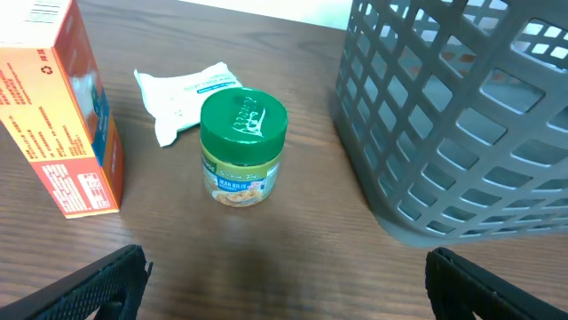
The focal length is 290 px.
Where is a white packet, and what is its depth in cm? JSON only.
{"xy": [185, 89], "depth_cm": 29.5}
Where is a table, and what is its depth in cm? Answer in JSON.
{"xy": [284, 284], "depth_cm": 21.8}
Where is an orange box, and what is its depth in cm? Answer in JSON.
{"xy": [61, 116], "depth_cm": 16.1}
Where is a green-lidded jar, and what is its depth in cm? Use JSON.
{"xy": [243, 146], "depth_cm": 19.8}
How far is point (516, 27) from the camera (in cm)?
11.5
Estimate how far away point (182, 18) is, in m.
0.489
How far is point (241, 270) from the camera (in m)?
0.220
